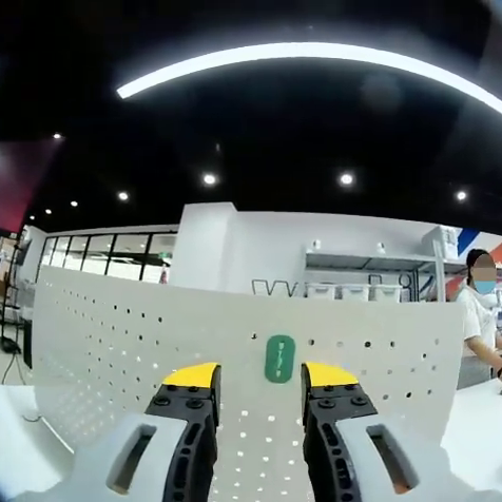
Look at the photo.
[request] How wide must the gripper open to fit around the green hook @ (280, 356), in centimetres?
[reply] 2.6 centimetres
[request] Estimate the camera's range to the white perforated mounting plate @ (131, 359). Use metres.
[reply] 0.210 metres
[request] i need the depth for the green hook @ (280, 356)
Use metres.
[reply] 0.184 metres
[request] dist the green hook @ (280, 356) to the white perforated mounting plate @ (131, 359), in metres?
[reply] 0.172 metres
